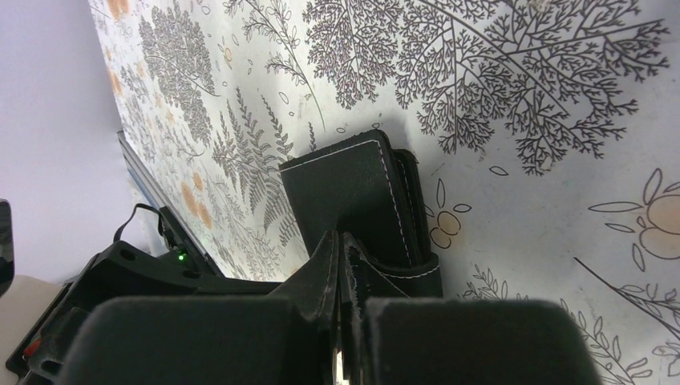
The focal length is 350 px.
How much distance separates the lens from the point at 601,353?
10.0 cm

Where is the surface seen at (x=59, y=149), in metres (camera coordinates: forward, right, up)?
(0.535, -0.443, 0.073)

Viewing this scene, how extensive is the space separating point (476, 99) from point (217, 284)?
0.155m

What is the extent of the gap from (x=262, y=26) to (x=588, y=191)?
15.5 cm

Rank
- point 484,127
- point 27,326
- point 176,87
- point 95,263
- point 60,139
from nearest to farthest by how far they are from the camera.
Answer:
point 484,127 < point 27,326 < point 95,263 < point 176,87 < point 60,139

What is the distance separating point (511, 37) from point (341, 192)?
8.1cm

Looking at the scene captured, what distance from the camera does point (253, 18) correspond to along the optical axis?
17.3 centimetres

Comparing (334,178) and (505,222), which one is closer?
(505,222)

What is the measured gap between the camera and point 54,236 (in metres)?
0.596

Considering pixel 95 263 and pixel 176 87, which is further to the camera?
pixel 176 87

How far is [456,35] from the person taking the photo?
100mm

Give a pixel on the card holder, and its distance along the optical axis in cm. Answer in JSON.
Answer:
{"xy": [345, 184], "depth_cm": 14.1}

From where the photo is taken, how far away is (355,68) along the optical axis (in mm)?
134

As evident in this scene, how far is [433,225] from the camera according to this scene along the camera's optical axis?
0.429 feet

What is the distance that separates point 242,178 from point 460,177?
0.174 metres

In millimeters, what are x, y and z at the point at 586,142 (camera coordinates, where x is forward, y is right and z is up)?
(85, 60, 13)

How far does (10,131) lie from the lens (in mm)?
482

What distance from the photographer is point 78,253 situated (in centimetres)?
64.1
